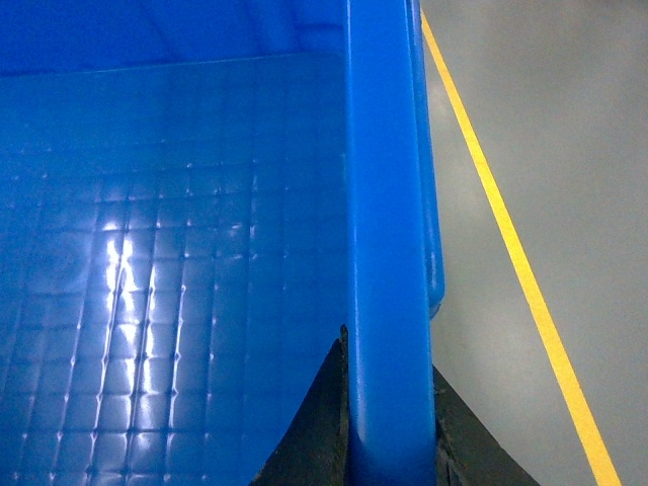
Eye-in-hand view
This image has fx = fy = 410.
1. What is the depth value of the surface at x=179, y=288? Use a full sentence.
From the look of it, the surface at x=179, y=288 is 25 cm from the camera.
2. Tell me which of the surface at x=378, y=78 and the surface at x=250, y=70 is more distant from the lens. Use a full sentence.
Between the surface at x=378, y=78 and the surface at x=250, y=70, the greater distance from the camera belongs to the surface at x=250, y=70.
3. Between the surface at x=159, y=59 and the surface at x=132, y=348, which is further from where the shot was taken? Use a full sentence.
Of the surface at x=132, y=348 and the surface at x=159, y=59, the one sitting further away is the surface at x=159, y=59.
